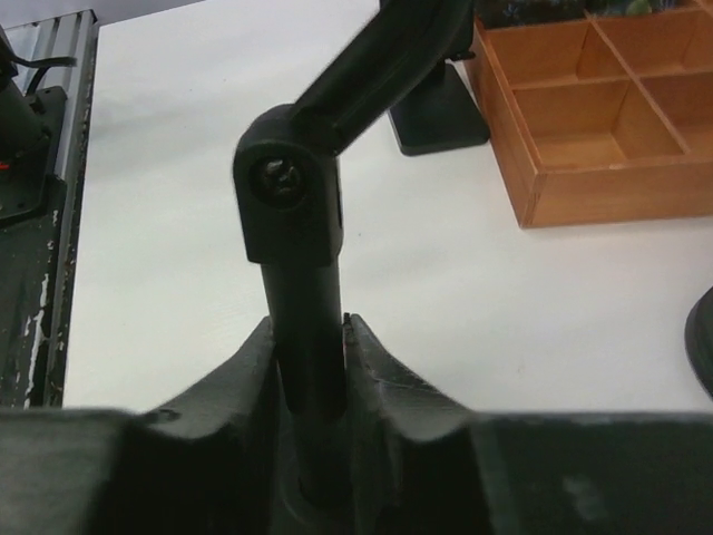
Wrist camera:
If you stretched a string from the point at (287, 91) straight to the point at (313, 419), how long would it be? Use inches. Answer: 15.3 inches.
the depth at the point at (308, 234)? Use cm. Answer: 9.5 centimeters.
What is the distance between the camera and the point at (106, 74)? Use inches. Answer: 19.9 inches.
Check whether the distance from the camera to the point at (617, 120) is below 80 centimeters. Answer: Yes.
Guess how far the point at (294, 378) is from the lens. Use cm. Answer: 12.0 centimeters.
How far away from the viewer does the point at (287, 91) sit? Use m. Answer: 0.453 meters.
